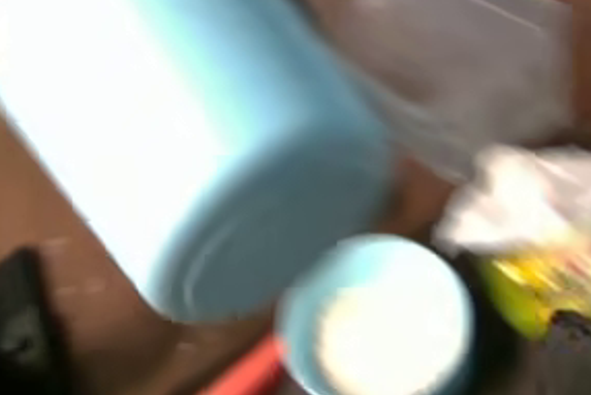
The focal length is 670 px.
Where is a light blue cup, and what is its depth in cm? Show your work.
Pixel: (377, 257)
Opposite edges: (277, 324), (472, 324)
Span in the image = 472 − 277 = 195 px
Real span ≈ 12.7 cm
Depth = focal length × real span ÷ span in the image = 670 × 12.7 ÷ 195 = 43.6 cm
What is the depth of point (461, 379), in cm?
39.8
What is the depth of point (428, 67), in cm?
61.7
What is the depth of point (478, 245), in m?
0.464
